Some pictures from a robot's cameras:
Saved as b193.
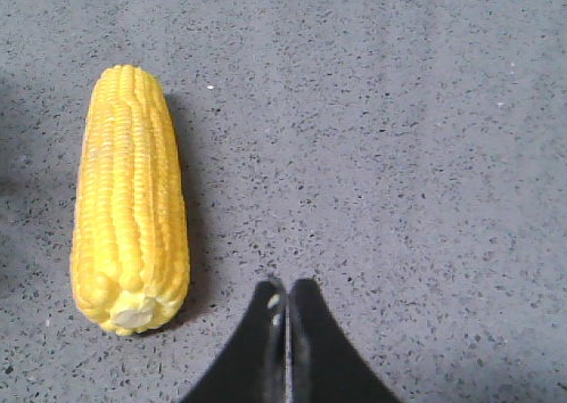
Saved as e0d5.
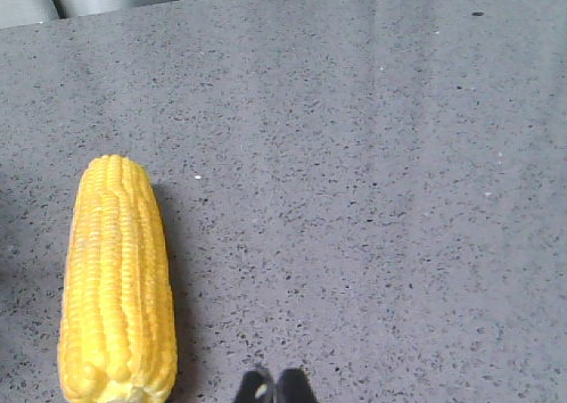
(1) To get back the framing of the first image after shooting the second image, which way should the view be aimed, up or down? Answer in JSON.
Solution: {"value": "down"}
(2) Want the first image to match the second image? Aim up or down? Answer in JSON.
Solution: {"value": "up"}
